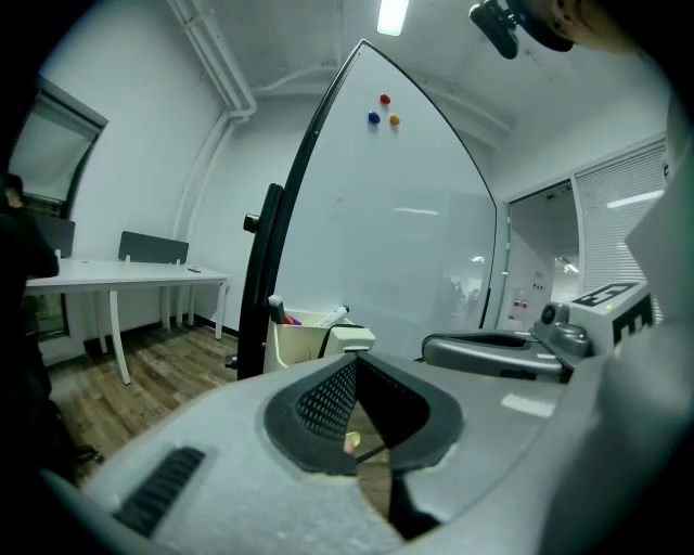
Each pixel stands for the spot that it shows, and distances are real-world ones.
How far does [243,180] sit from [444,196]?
2095 mm

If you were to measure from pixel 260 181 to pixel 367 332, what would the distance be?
2069 millimetres

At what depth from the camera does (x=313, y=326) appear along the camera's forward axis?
19.8 cm

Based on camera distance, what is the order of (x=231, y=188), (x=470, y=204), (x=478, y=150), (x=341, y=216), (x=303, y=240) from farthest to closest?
(x=478, y=150)
(x=231, y=188)
(x=470, y=204)
(x=341, y=216)
(x=303, y=240)

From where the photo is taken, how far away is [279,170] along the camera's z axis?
5.240 feet

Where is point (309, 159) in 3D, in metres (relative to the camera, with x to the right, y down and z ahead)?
(-0.064, -0.174, 0.216)

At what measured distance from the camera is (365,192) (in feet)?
0.901

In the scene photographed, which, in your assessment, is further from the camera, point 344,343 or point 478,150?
point 478,150

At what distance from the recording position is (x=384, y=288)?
1.070 feet

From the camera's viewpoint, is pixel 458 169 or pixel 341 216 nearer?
pixel 341 216

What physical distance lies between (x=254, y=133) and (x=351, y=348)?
2.671 meters

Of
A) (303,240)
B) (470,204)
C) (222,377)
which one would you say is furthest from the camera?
(222,377)

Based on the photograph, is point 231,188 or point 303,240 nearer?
point 303,240

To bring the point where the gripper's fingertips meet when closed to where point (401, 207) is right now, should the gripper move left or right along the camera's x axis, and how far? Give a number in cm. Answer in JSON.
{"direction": "right", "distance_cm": 9.9}

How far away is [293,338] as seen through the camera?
0.184m

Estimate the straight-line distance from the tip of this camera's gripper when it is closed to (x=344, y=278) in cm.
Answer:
16.9

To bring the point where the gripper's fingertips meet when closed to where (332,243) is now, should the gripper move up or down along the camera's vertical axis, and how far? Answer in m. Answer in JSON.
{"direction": "up", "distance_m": 0.101}

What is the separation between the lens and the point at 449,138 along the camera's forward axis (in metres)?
0.447

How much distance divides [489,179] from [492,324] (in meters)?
2.090

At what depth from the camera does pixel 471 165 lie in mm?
569

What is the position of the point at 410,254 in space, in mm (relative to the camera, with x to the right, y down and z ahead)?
(135, -44, 361)

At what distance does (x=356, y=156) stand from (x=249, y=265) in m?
0.251

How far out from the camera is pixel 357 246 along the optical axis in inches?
10.95

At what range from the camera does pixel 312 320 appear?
0.805ft

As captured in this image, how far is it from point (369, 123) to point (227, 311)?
208.9 centimetres

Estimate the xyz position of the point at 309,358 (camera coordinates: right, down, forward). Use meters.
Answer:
(-0.056, 0.113, 0.199)

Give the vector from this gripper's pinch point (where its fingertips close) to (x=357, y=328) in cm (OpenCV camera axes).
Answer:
(-0.1, 1.6, 8.8)
